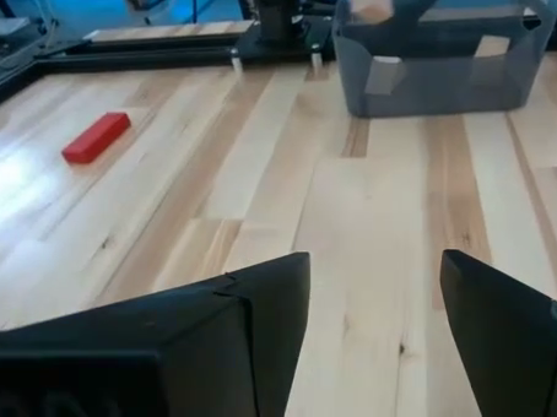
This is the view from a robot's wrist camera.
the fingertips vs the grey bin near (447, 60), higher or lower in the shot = lower
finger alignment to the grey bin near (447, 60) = 0.088m to the right, 0.052m up
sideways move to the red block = 0.253m to the left
